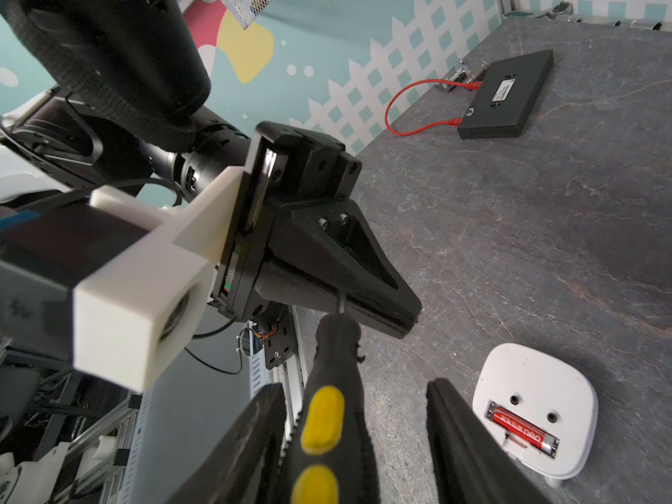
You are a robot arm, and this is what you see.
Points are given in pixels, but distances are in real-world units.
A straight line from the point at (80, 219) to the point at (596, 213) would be 18 in long.
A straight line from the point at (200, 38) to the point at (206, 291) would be 25 in long.
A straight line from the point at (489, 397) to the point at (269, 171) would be 11 in long.
